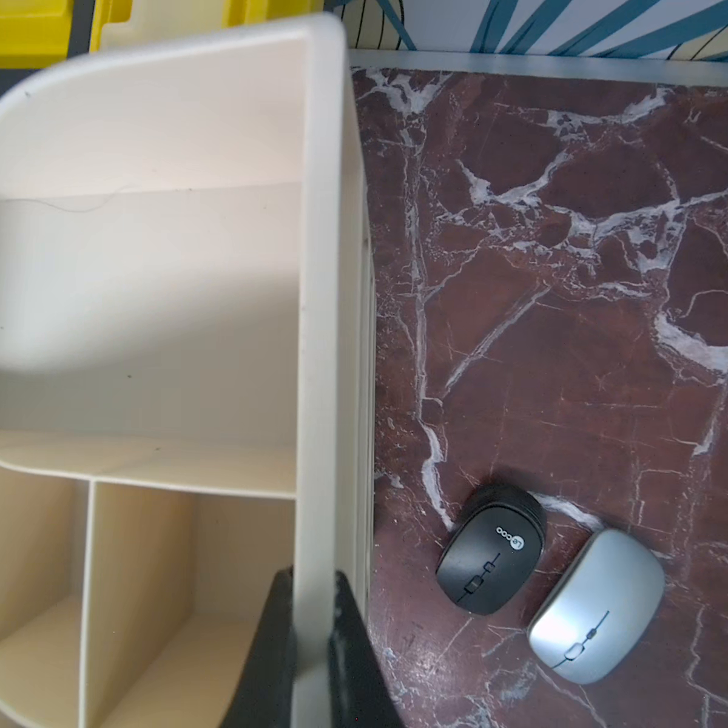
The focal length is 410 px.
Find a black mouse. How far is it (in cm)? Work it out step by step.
Position in the image: (492, 552)
Opposite edges: (463, 608), (522, 489)
Apparent span = √((522 − 463)² + (608 − 489)²) = 133 px
Physical span ≈ 9.9 cm
Depth = focal length × physical span / apparent span = 410 × 9.9 / 133 = 30.5 cm
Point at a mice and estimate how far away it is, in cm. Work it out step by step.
Position in the image: (597, 610)
Opposite edges: (555, 671), (644, 546)
Apparent span = √((644 − 555)² + (671 − 546)²) = 153 px
Physical span ≈ 11.1 cm
Depth = focal length × physical span / apparent span = 410 × 11.1 / 153 = 29.7 cm
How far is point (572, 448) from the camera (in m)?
0.33
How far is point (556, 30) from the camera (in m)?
0.34
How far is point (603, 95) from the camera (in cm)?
33.8
